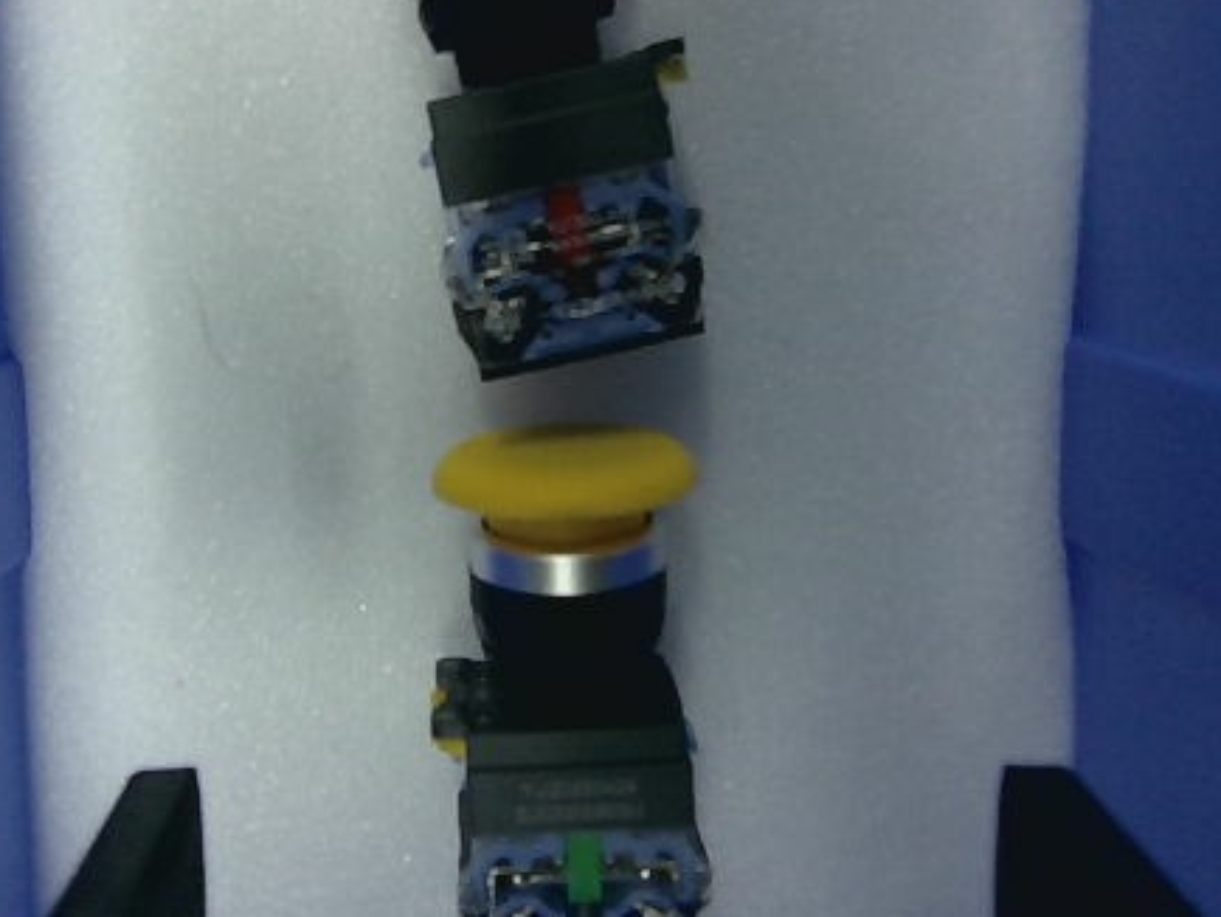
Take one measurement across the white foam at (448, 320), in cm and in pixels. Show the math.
True size ≈ 16.8 cm
Edges: (15, 320), (1064, 320)
Size in pixels = 1064 - 15 = 1049 px
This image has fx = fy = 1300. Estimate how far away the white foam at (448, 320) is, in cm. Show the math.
Distance = focal length · true size / size in pixels = 1300 · 16.8 / 1049 = 20.8 cm
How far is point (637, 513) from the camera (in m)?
0.19
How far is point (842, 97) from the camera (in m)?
0.21
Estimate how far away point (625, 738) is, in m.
0.19
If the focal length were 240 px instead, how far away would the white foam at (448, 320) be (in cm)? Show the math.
Distance = focal length · true size / size in pixels = 240 · 16.8 / 1049 = 3.8 cm
